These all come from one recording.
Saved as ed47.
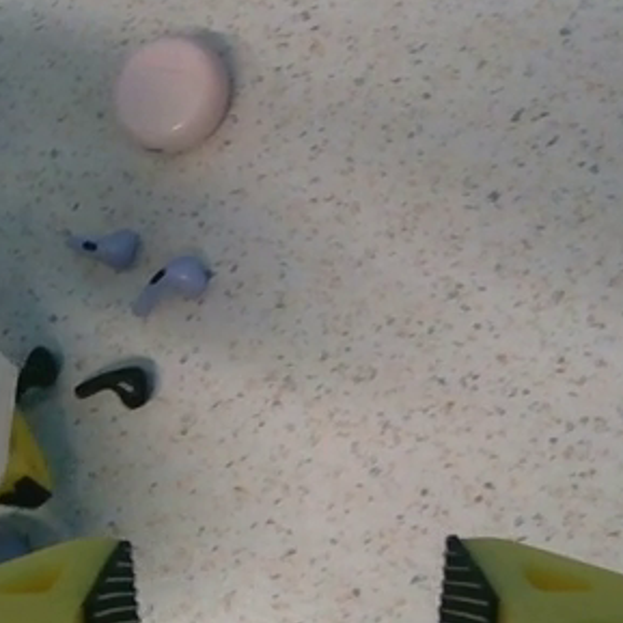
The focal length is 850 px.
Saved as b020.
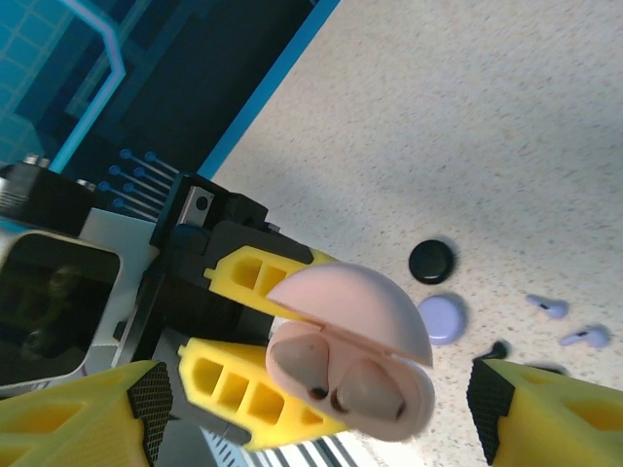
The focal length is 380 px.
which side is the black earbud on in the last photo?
right
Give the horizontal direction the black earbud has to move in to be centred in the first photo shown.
right
